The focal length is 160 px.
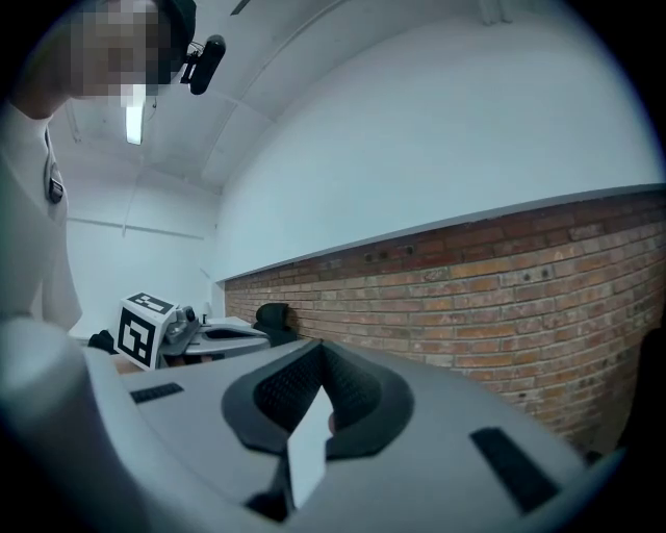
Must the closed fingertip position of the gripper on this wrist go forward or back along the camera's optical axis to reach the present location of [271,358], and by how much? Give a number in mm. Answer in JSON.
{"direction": "back", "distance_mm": 26}

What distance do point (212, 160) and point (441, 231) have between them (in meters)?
2.644

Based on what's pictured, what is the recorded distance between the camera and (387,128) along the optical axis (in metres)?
0.557

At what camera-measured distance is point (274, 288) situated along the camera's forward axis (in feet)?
3.890

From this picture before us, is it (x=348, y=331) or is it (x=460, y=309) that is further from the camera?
(x=348, y=331)

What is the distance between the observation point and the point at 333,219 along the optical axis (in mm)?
700

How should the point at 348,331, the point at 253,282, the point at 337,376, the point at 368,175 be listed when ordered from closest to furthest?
1. the point at 337,376
2. the point at 368,175
3. the point at 348,331
4. the point at 253,282

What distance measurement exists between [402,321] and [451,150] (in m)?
0.687

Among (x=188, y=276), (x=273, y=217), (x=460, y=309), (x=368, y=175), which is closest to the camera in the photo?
(x=460, y=309)

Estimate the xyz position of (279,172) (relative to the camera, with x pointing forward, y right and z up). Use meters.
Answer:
(1.048, -0.396, 0.691)

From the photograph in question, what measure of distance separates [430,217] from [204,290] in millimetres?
2552

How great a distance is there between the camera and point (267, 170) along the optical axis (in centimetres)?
117.8

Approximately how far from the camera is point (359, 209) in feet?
2.036

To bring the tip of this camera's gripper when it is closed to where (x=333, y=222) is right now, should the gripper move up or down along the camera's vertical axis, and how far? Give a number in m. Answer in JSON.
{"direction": "up", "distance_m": 0.245}

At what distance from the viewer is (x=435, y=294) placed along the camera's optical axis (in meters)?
0.540

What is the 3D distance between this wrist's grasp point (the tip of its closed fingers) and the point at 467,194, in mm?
584

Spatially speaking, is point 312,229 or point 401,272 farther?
point 312,229

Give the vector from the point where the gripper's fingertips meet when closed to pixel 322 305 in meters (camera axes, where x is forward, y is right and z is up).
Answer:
(0.772, -0.051, -0.181)

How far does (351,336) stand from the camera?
0.745m

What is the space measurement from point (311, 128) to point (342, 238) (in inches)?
34.50

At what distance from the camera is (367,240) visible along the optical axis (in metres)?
0.627

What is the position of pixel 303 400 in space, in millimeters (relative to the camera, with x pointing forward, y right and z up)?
(79, -18, -84)

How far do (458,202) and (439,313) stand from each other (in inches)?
15.93

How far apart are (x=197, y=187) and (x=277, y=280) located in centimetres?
225.0

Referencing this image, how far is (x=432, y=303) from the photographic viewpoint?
1.782 feet

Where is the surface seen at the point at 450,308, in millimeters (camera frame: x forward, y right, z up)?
(501, 443, -166)

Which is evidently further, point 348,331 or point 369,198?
point 348,331
